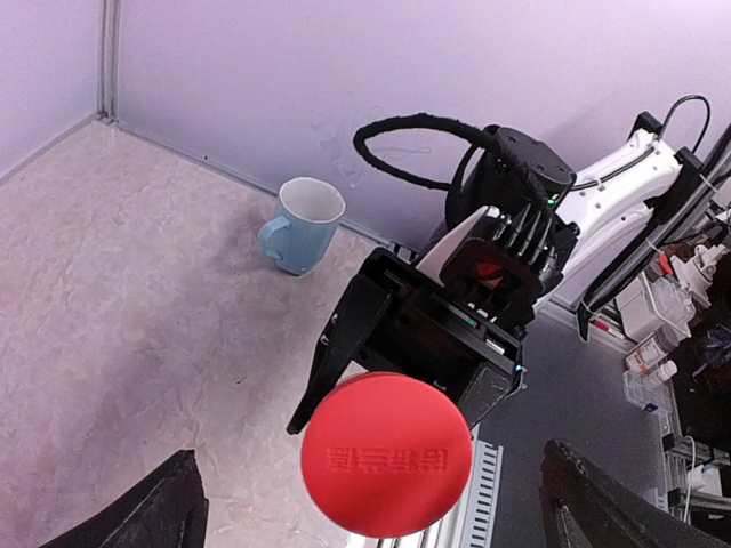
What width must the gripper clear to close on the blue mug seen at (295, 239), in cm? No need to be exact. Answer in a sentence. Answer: The estimated width of the blue mug seen at (295, 239) is 8 centimetres.
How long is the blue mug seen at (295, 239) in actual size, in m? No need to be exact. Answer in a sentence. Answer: Measured end to end, the blue mug seen at (295, 239) is approximately 0.12 metres.
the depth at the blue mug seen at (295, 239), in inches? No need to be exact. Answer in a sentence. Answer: Measured from the camera, the blue mug seen at (295, 239) is 19 inches away.
